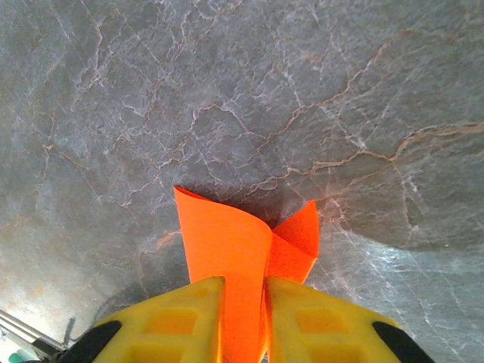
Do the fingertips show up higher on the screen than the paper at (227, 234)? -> no
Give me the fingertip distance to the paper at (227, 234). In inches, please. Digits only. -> 1.5
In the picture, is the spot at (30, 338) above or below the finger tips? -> below
